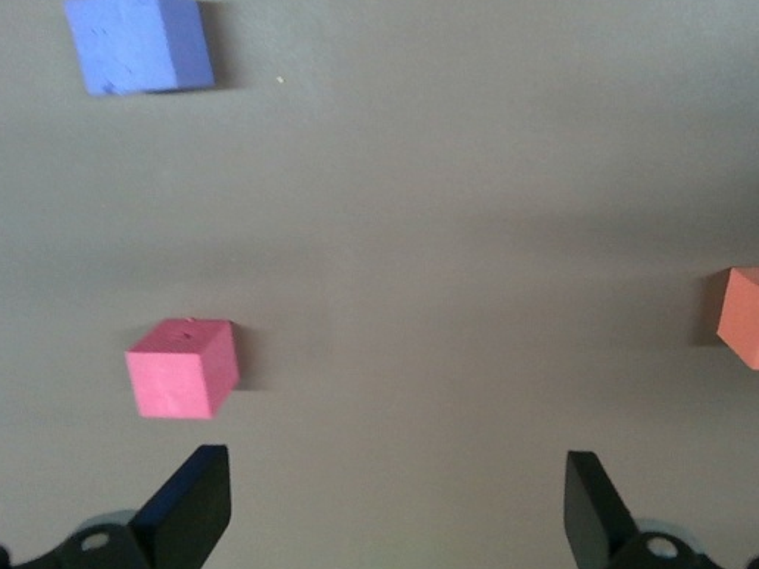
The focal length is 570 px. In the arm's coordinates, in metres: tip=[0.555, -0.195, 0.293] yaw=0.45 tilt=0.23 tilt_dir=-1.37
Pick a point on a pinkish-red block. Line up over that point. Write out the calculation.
Pinkish-red block: at (181, 368)
Where the gripper would land: (441, 230)
Offset right in the picture ~ -0.201 m
Offset up in the picture ~ -0.095 m
Picture right, in the arm's axes = (cos(yaw), sin(yaw)) = (cos(0.45), sin(0.45)) = (0.900, 0.435)
Picture up, in the arm's axes = (-sin(yaw), cos(yaw)) = (-0.435, 0.900)
Move = offset right * picture right + offset up * picture up = -0.201 * (0.900, 0.435) + (-0.095) * (-0.435, 0.900) = (-0.140, -0.173) m
Goal = tip + move = (0.555, -0.195) + (-0.140, -0.173) = (0.415, -0.368) m
Distance to move = sqrt((-0.140)**2 + (-0.173)**2) = 0.223 m
Lined up to begin with (within 0.02 m)? 0.223 >= 0.02, so no
